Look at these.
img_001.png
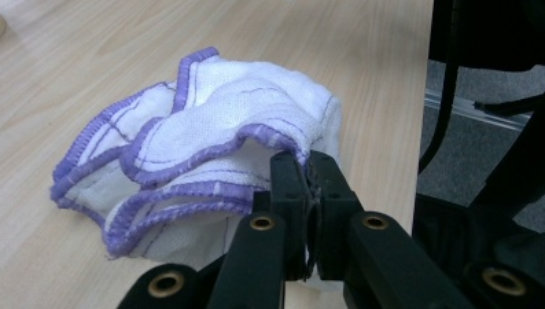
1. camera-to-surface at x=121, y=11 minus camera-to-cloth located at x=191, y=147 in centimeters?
I'd say 16.3cm.
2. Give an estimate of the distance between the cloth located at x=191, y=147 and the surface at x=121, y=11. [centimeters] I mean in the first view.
Estimated: 23.6cm.
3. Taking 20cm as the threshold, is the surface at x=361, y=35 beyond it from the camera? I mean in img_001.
yes
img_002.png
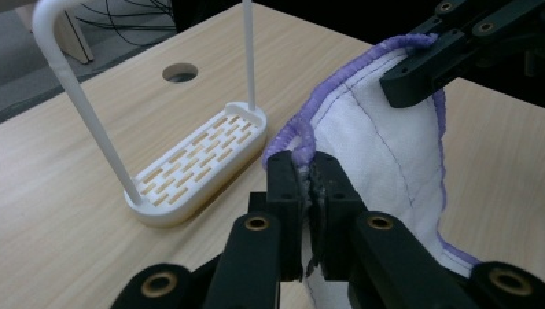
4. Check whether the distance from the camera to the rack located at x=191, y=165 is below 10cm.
no
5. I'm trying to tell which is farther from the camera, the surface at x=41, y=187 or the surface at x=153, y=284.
The surface at x=41, y=187 is further away.
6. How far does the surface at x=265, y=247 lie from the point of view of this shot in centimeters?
6.2cm or so.
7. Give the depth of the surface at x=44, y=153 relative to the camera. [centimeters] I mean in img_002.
Depth: 31.9cm.
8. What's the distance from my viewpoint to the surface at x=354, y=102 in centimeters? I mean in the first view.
The depth is 22.8cm.
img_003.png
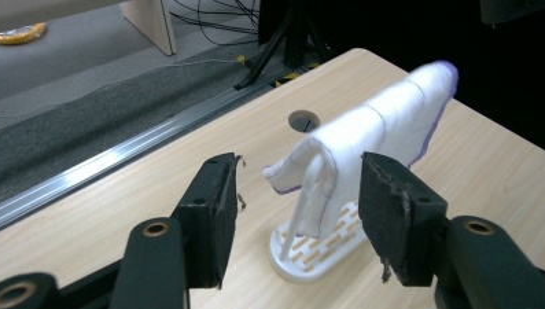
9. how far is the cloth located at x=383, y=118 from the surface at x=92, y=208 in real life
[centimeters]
Estimated: 32.9cm.
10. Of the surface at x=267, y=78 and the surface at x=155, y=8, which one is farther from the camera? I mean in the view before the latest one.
The surface at x=155, y=8 is further.
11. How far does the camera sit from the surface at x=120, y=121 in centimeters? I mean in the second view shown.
Close to 35.5cm.
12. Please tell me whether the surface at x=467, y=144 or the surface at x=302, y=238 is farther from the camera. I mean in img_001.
The surface at x=467, y=144, it's more distant.
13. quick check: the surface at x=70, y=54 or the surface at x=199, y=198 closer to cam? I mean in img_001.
The surface at x=199, y=198 sits closer.
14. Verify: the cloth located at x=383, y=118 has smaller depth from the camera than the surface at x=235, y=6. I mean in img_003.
yes
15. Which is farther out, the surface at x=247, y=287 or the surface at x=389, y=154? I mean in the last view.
The farther one is the surface at x=247, y=287.
